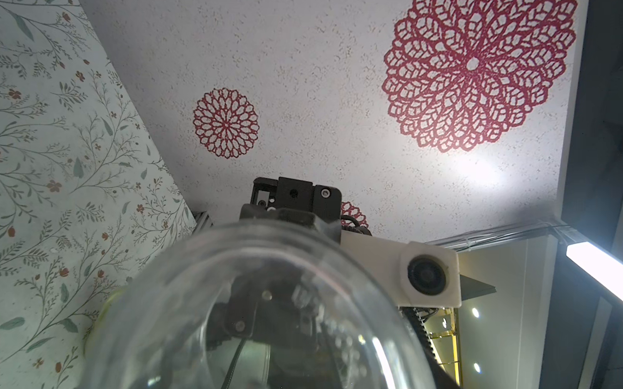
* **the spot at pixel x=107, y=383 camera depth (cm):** 5.8
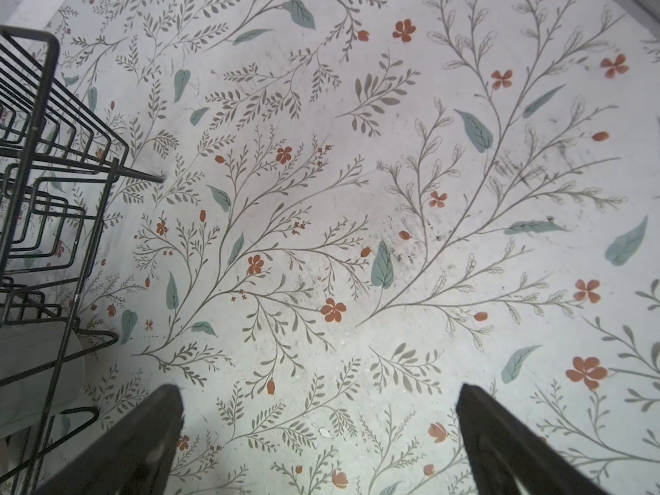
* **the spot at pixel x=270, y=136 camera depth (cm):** 24.7
